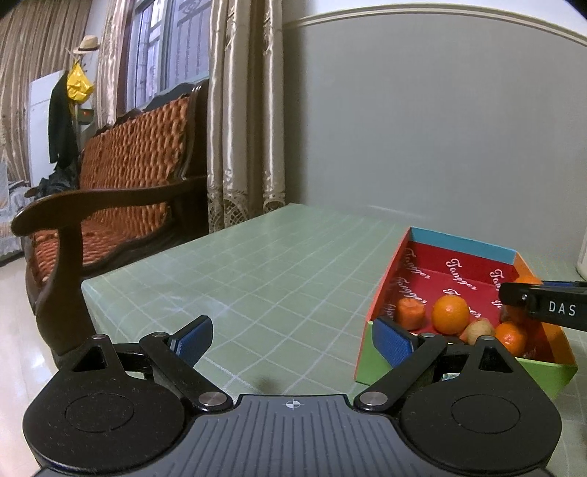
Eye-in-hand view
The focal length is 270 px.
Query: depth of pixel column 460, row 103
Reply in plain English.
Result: Pixel column 460, row 103 appears at a camera distance of 44.3 centimeters.
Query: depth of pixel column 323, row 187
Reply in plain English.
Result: Pixel column 323, row 187 appears at a camera distance of 71.2 centimeters.
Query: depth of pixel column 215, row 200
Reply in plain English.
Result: Pixel column 215, row 200 appears at a camera distance of 70.0 centimeters.
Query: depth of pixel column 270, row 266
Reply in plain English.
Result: Pixel column 270, row 266 appears at a camera distance of 36.1 centimeters.
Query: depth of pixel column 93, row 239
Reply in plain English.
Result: Pixel column 93, row 239 appears at a camera distance of 87.6 centimeters.
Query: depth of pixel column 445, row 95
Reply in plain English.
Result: Pixel column 445, row 95 appears at a camera distance of 45.6 centimeters.
